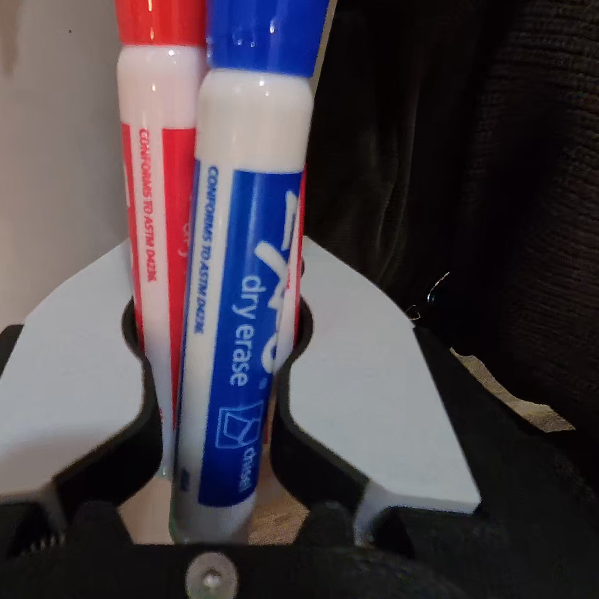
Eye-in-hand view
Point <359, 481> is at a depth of 69mm.
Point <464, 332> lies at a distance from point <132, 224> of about 294mm.
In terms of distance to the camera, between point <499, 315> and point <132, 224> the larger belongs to point <499, 315>.
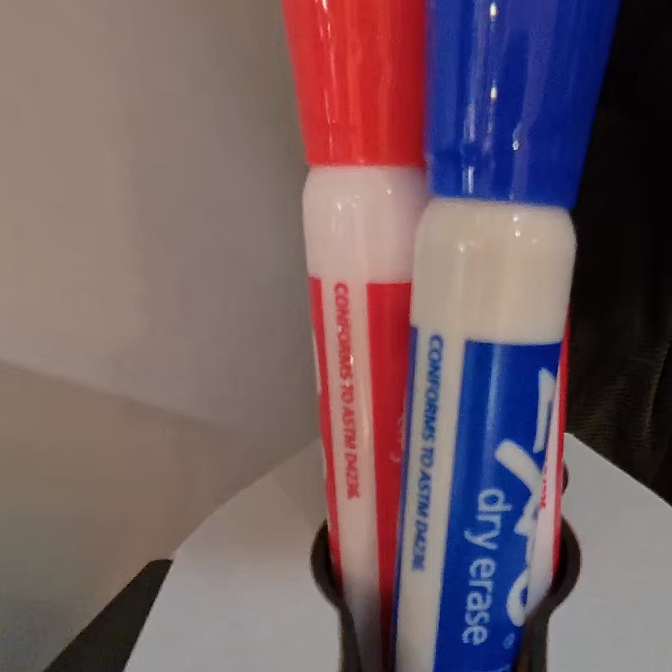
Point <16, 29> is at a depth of 144mm.
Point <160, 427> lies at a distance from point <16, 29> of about 80mm.
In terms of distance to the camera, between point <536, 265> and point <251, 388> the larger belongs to point <251, 388>.
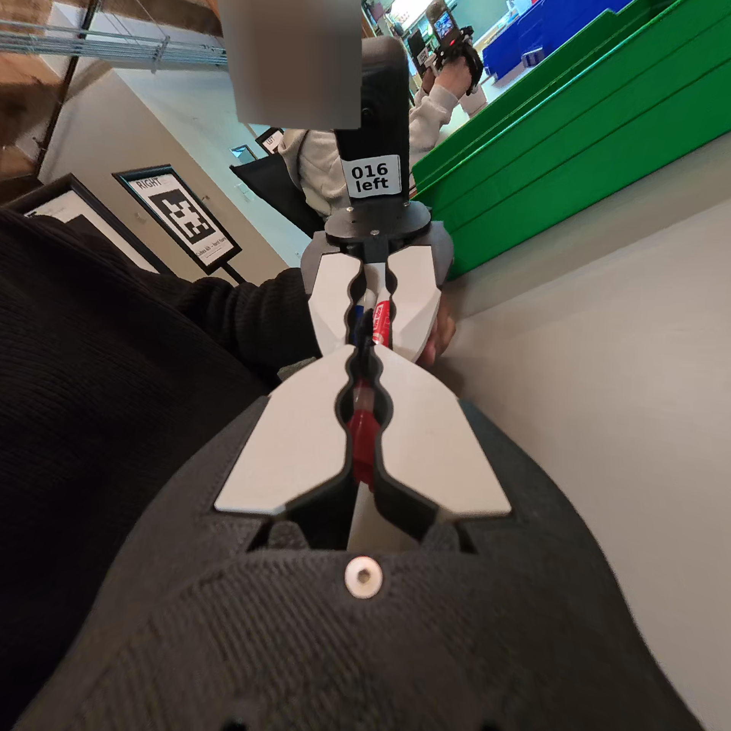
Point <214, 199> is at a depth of 3608mm.
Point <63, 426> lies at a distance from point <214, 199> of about 4210mm.
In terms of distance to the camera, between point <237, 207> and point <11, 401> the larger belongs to point <237, 207>.
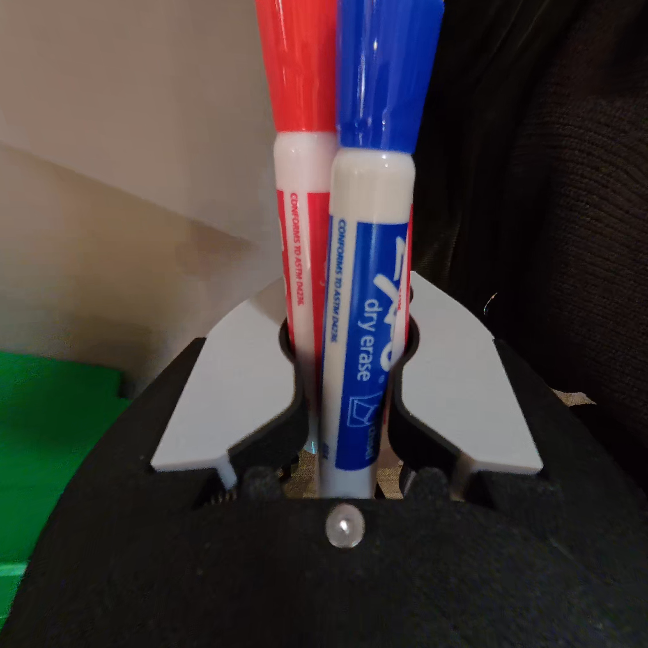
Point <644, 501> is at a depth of 199mm.
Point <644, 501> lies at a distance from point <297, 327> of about 258mm.
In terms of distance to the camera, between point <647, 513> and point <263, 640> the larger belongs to point <647, 513>.
